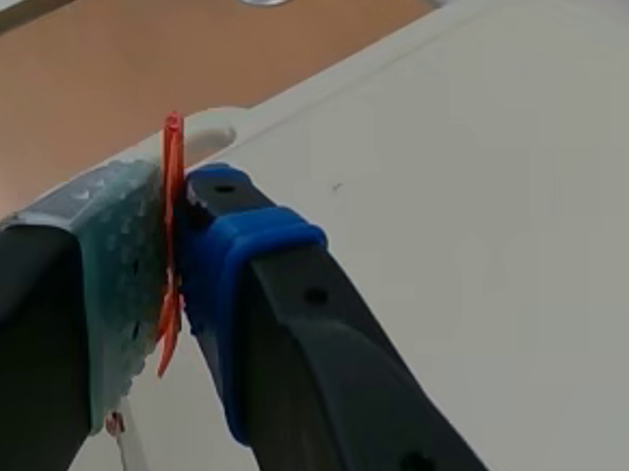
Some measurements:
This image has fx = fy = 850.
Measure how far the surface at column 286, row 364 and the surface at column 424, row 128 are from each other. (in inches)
14.3 in
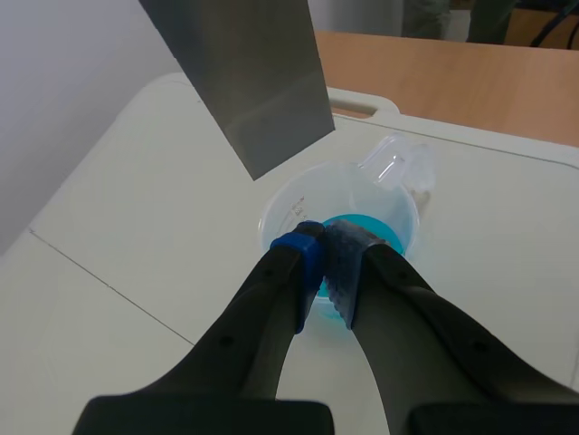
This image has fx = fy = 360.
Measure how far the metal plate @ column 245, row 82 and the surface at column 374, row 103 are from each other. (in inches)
10.9 in
